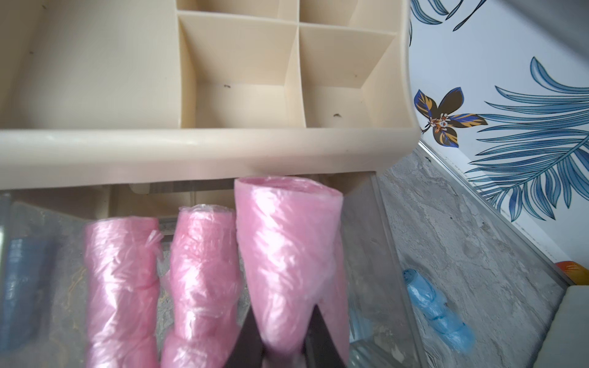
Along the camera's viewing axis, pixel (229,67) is four inches out.
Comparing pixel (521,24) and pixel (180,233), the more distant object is pixel (521,24).
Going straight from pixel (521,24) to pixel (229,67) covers eighteen inches.
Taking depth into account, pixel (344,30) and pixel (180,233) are five inches apart.
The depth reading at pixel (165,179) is four inches.
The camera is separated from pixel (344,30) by four inches.
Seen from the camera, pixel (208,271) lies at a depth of four inches.
